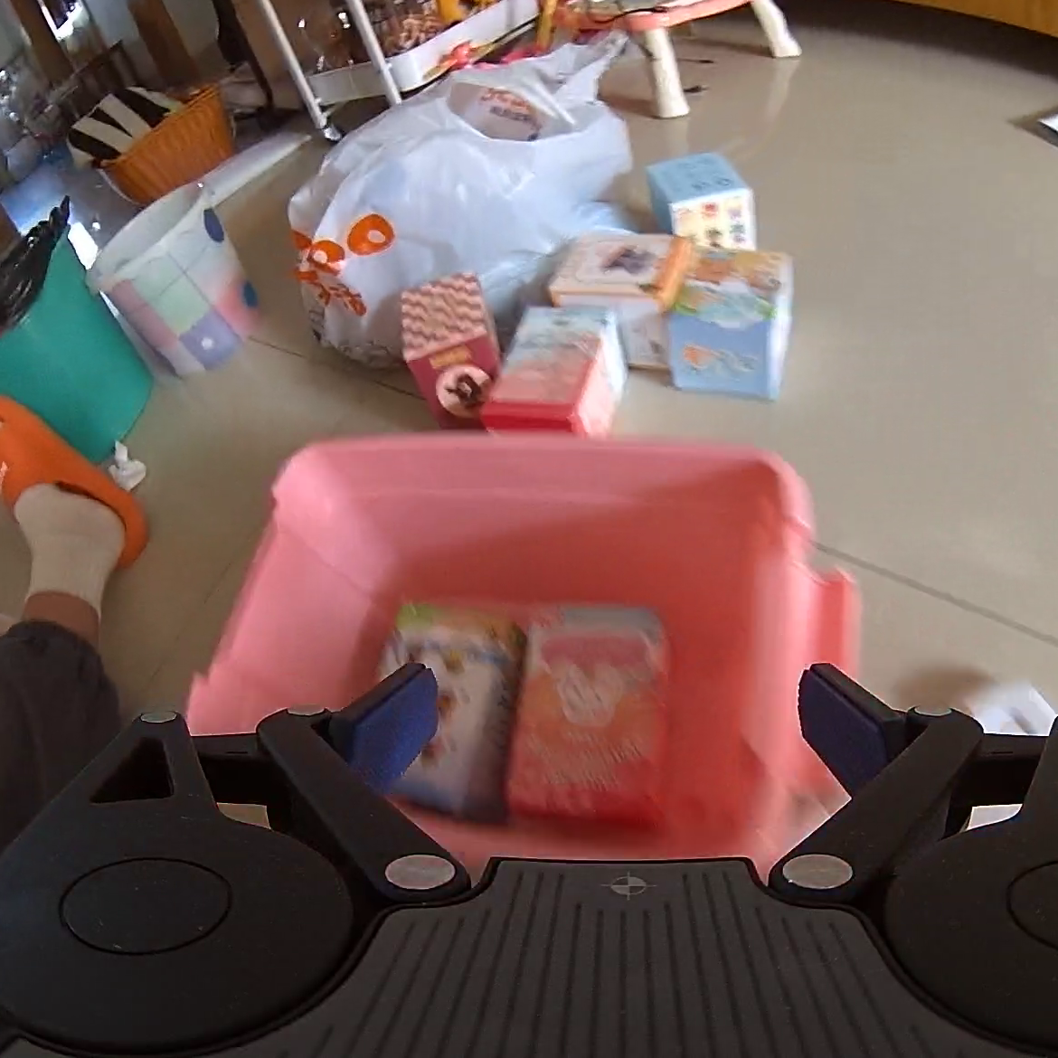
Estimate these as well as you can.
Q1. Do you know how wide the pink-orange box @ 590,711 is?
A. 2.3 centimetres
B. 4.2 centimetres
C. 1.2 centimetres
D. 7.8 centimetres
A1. D. 7.8 centimetres

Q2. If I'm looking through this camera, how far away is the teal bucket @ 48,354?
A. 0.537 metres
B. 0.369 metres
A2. A. 0.537 metres

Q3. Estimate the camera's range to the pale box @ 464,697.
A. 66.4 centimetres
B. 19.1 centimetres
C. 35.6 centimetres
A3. C. 35.6 centimetres

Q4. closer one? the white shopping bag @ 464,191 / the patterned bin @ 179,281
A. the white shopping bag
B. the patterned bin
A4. A. the white shopping bag

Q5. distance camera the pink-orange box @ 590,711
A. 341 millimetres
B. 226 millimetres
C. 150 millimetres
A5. A. 341 millimetres

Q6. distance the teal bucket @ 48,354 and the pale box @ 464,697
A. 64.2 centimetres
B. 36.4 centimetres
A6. A. 64.2 centimetres

